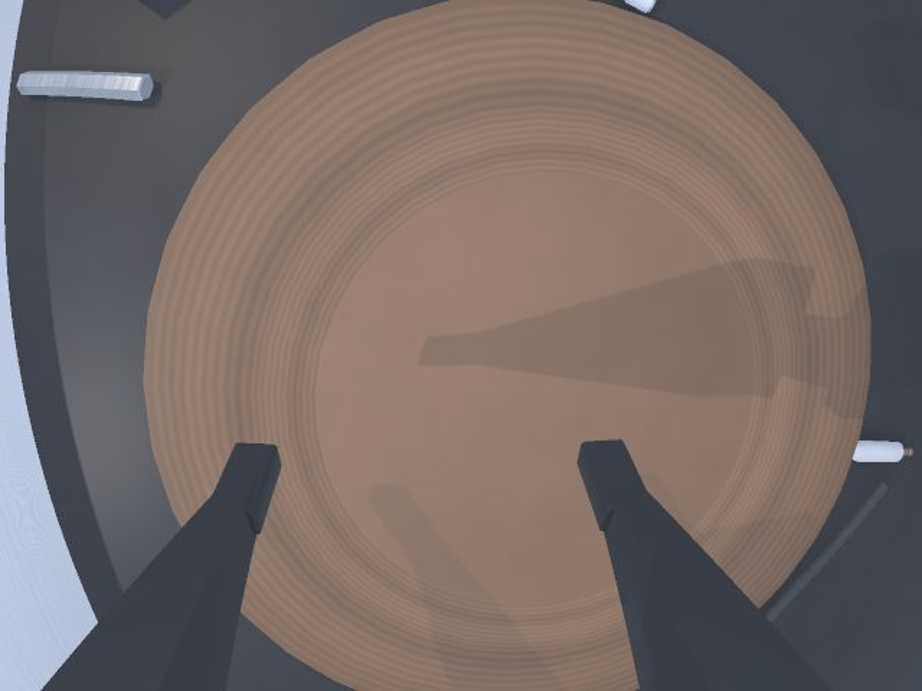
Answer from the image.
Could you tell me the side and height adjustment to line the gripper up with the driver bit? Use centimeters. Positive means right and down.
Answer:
[-12.0, -9.5]
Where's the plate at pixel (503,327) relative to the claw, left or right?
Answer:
right
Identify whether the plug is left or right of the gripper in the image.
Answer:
right
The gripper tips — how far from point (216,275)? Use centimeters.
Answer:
8.2
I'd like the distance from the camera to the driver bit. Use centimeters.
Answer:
12.9
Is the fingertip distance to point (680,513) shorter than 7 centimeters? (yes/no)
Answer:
no
